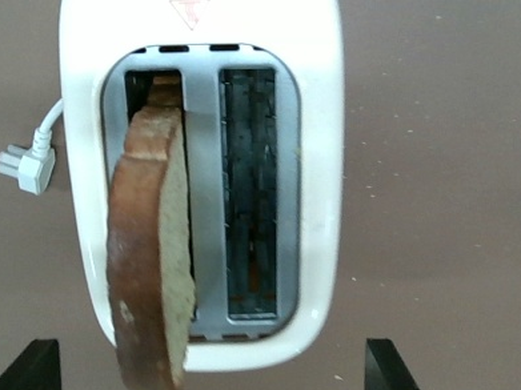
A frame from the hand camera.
What is the fingertip distance to the bread slice at (x=152, y=288), in mm?

28

